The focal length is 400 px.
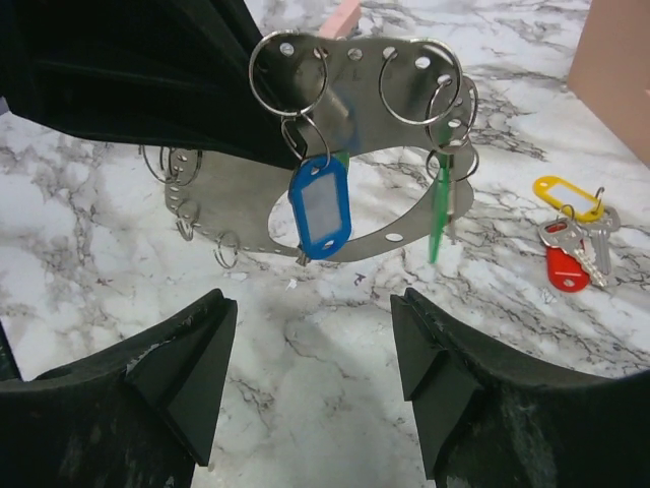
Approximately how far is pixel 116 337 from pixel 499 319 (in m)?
0.253

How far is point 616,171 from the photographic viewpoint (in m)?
0.280

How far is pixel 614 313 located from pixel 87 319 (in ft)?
1.133

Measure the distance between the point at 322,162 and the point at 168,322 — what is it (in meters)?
0.068

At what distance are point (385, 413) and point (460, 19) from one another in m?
0.422

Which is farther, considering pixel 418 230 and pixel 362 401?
pixel 362 401

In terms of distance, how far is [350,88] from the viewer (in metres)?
0.118

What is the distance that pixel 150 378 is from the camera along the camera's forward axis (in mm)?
81

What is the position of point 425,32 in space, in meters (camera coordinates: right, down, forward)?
(0.106, -0.236, 0.433)

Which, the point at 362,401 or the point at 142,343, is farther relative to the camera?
the point at 362,401

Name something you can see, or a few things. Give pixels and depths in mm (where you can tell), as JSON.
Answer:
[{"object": "keyring", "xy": [366, 112]}, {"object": "green tag", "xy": [440, 219], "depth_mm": 149}, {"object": "blue tag", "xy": [320, 208], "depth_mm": 138}]

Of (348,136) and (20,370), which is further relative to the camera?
(20,370)

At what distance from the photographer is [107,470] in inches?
2.69

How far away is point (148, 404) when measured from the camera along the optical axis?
80mm

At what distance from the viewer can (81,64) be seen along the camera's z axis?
0.339ft

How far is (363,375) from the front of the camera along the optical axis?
0.752ft

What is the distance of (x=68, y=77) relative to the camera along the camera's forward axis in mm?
114

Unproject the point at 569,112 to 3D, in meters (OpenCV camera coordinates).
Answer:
(0.197, -0.110, 0.322)
